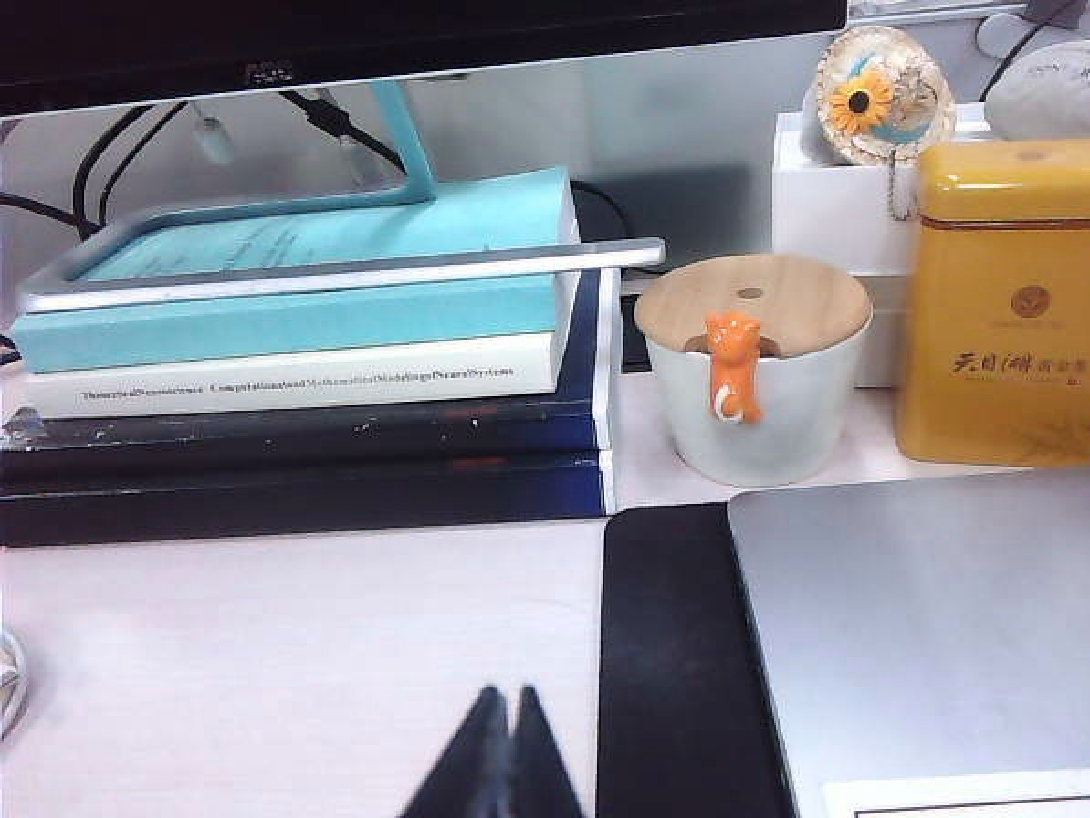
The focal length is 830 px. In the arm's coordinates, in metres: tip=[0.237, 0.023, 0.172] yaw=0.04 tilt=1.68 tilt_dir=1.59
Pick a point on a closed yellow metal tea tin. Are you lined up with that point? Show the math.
Closed yellow metal tea tin: pixel (1027, 298)
Spot straight below the gripper: below the picture
Gap right in the picture ≈ 0.175 m
Gap up in the picture ≈ 0.253 m
Picture right, in the arm's axes = (cos(yaw), sin(yaw)) = (cos(0.04), sin(0.04)) = (0.999, 0.040)
Picture up, in the arm's axes = (-sin(yaw), cos(yaw)) = (-0.040, 0.999)
Move = gap right × picture right + gap up × picture up = 0.175 × (0.999, 0.040) + 0.253 × (-0.040, 0.999) = (0.165, 0.260) m
New position = tip + move = (0.237, 0.023) + (0.165, 0.260) = (0.402, 0.283) m
Distance to move = √(0.165² + 0.260²) = 0.308 m
Lined up (within 0.02 m)? 0.308 ≥ 0.02, so no
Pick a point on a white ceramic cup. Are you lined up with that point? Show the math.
White ceramic cup: pixel (804, 420)
Spot straight below the gripper: below the picture
Gap right in the picture ≈ 0.085 m
Gap up in the picture ≈ 0.246 m
Picture right, in the arm's axes = (cos(yaw), sin(yaw)) = (cos(0.04), sin(0.04)) = (0.999, 0.040)
Picture up, in the arm's axes = (-sin(yaw), cos(yaw)) = (-0.040, 0.999)
Move = gap right × picture right + gap up × picture up = 0.085 × (0.999, 0.040) + 0.246 × (-0.040, 0.999) = (0.075, 0.249) m
New position = tip + move = (0.237, 0.023) + (0.075, 0.249) = (0.312, 0.272) m
Distance to move = √(0.075² + 0.249²) = 0.260 m
Lined up (within 0.02 m)? 0.260 ≥ 0.02, so no
